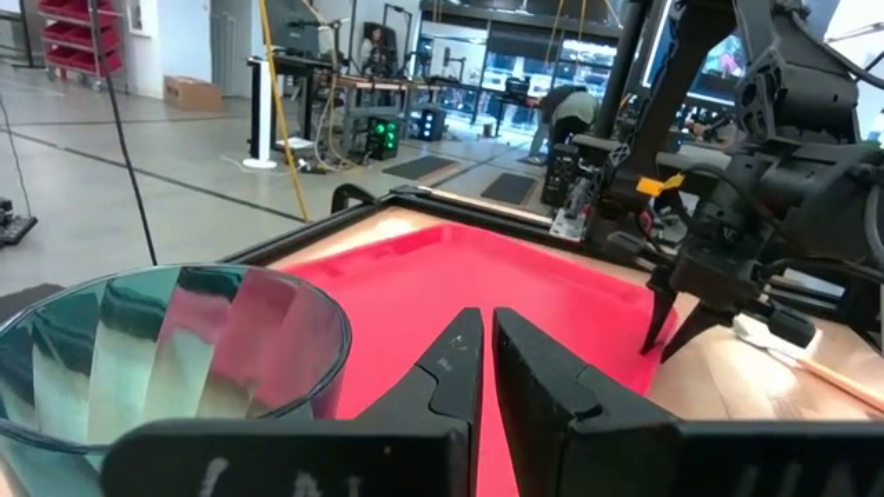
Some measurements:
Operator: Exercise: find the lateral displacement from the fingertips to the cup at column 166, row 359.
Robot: 4.4 in to the left
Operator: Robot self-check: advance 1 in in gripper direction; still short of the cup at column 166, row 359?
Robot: yep
